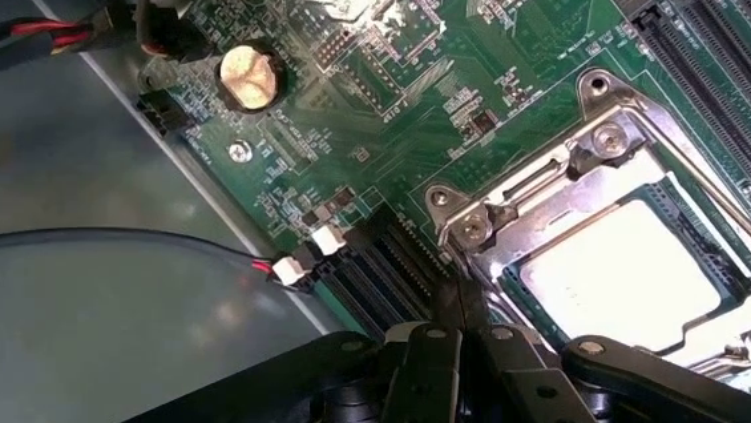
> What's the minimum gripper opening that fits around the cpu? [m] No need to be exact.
0.04
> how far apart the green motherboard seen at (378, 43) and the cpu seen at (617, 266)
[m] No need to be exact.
0.09
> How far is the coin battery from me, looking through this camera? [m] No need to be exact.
0.16
